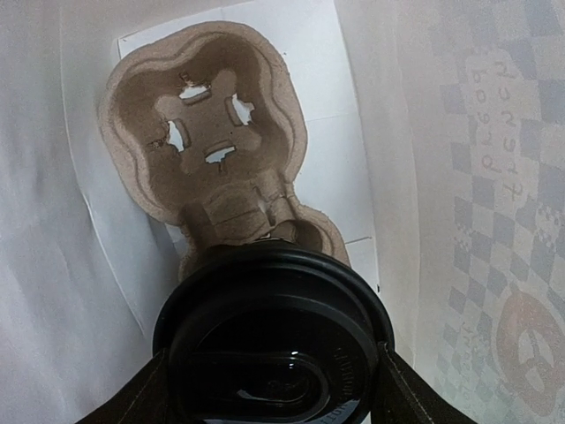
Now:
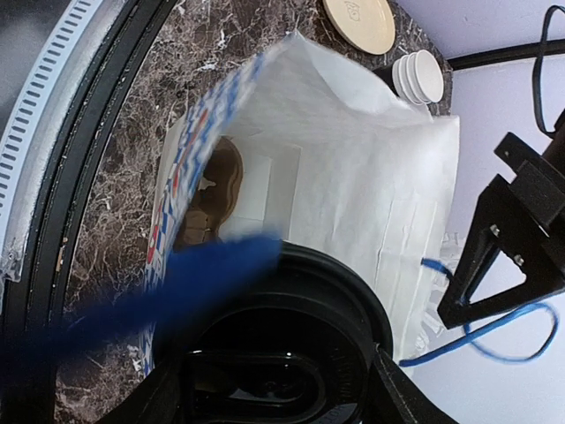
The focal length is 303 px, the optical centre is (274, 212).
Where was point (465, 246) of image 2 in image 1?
moved
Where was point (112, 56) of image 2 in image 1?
out of view
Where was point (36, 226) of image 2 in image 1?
out of view
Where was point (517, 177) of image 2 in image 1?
moved
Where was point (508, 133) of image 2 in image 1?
moved
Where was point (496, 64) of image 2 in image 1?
out of view
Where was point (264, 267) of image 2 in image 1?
moved
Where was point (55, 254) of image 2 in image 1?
out of view
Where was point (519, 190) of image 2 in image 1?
moved
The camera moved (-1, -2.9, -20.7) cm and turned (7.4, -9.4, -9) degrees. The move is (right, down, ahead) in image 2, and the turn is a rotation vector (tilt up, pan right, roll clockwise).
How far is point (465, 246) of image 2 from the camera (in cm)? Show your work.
Match in image 1: it moved, so can't triangulate
Depth by eye ~ 14.5 cm
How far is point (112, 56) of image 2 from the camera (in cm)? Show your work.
Match in image 1: out of view, so can't triangulate
Depth by eye ~ 29.7 cm
